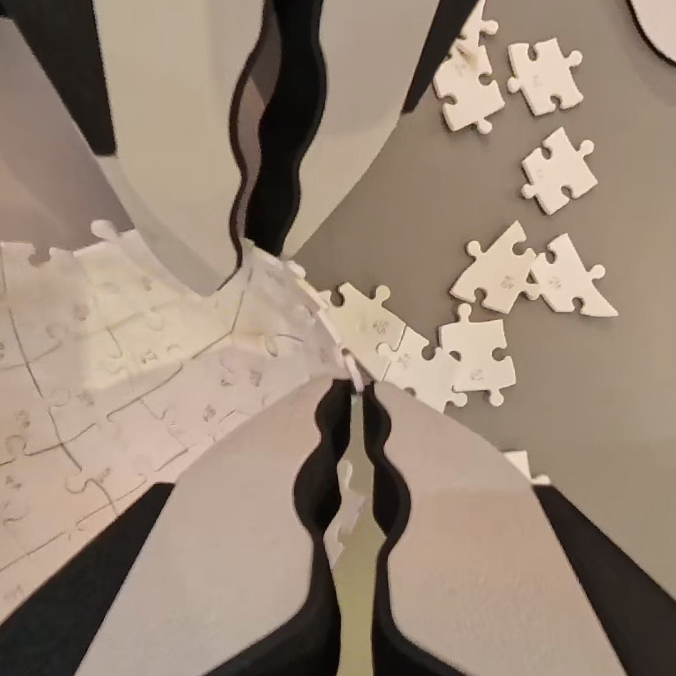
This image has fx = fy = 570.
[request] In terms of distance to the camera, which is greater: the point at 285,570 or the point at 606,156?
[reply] The point at 606,156
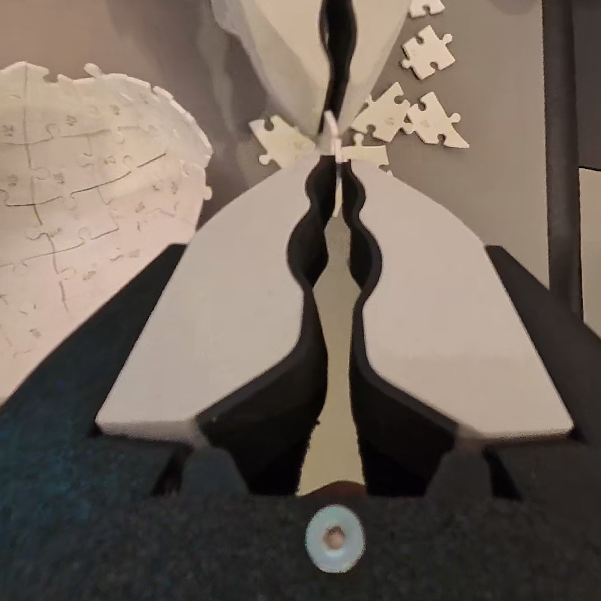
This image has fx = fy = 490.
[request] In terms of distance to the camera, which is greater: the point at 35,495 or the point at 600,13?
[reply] The point at 600,13
